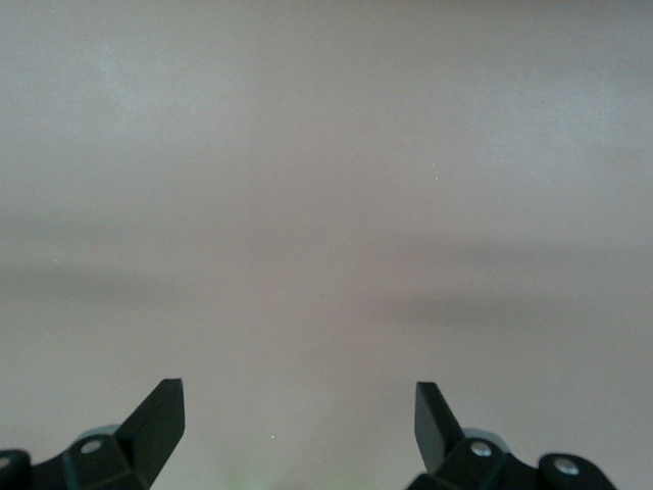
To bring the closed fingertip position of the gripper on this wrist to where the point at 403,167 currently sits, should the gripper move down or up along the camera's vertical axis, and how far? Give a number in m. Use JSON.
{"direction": "up", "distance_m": 0.167}

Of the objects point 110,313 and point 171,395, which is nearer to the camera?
point 171,395

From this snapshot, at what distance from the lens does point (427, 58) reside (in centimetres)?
50.8

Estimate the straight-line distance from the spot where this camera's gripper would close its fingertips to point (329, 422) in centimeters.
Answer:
51.6

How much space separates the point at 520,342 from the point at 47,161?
0.729 meters

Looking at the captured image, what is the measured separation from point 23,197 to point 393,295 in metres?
0.541

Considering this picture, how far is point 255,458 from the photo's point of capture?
64.6 cm

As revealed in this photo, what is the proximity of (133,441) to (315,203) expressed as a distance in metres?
0.454

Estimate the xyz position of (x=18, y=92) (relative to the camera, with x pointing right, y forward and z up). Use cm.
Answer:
(-40.8, 51.5, 20.3)

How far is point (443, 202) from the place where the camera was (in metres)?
0.549

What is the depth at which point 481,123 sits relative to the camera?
525mm

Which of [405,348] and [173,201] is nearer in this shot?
[173,201]

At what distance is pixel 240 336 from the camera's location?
0.596 metres

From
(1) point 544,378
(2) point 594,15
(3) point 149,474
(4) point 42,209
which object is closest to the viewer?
(3) point 149,474

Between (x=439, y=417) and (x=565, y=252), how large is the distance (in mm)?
541

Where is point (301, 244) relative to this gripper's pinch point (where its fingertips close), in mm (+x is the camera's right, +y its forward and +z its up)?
(-28, 400, 63)

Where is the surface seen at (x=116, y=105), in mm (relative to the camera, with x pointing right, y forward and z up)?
(-282, 520, 187)

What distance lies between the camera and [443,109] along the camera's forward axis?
1.713 ft

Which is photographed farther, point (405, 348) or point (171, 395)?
point (405, 348)

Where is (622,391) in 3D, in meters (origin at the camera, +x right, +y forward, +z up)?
(0.461, 0.613, -0.227)

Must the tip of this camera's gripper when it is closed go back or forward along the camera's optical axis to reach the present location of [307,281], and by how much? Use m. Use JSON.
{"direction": "forward", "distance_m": 0.412}

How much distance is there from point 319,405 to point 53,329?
0.423 meters

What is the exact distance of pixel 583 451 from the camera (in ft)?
2.094

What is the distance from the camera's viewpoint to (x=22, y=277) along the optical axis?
1.882 ft

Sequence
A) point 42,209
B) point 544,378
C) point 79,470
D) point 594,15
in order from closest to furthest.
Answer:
point 79,470, point 594,15, point 42,209, point 544,378

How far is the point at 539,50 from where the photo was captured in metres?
0.504

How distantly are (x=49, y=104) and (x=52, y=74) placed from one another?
0.039 m
